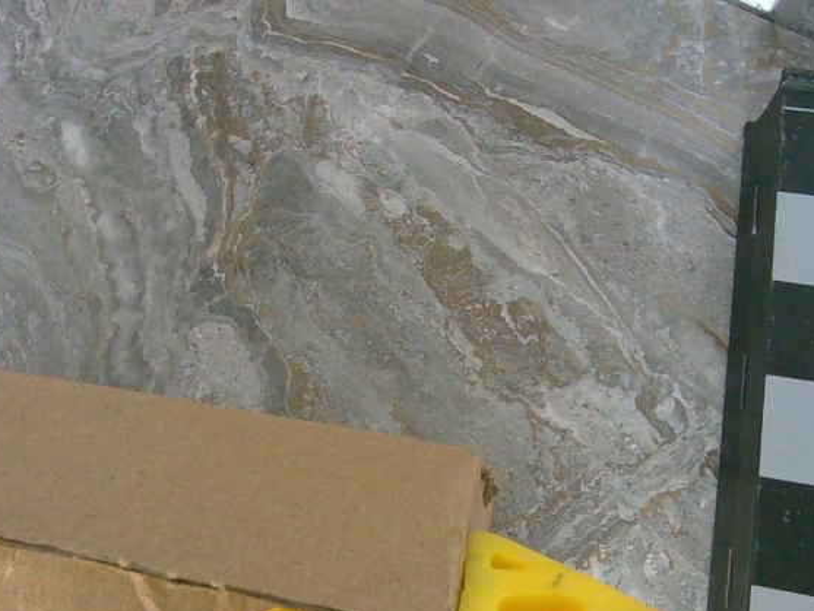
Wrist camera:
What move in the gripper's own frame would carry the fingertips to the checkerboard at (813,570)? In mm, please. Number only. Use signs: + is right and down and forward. [132, 89, 83]
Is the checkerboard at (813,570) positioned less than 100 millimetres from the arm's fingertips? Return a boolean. false
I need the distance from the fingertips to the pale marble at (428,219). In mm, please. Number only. 224
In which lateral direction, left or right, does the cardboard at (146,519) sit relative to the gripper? left
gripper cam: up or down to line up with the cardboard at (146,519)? up
